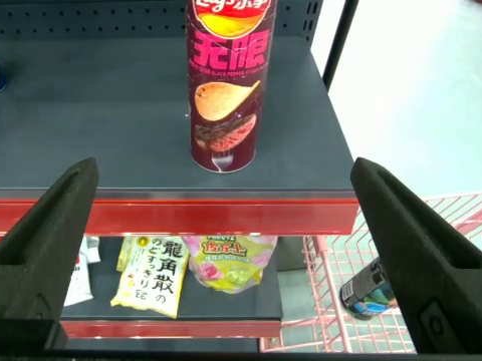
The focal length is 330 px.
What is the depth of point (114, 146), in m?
0.343
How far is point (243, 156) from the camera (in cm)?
30.0
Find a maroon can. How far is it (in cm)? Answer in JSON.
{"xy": [231, 24], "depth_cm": 20.1}
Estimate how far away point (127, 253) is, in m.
0.704
